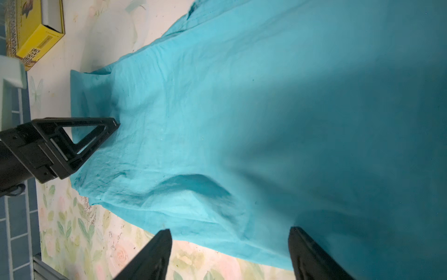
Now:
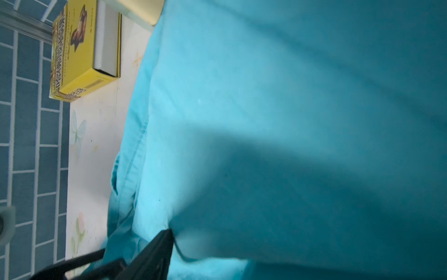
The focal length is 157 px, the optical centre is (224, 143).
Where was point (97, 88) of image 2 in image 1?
[48, 49]
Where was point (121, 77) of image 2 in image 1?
[65, 34]
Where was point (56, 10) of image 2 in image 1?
out of view
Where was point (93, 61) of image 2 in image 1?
[42, 18]
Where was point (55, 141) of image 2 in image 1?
[17, 108]
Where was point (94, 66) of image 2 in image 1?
[43, 22]
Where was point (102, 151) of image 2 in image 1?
[58, 93]
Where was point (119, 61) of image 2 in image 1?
[63, 22]
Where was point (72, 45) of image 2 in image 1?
[24, 14]
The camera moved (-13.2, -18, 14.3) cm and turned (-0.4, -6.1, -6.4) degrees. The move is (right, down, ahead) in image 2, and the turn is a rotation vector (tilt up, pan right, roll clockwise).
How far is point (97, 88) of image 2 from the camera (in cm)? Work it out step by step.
Same point in image 1: (48, 49)
Lens distortion: small, but non-square pixels can throw off triangulation
Depth by eye ≈ 30.7 cm
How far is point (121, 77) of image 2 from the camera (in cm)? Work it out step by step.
Same point in image 1: (65, 34)
Lens distortion: small, but non-square pixels can throw off triangulation
Depth by eye ≈ 26.8 cm
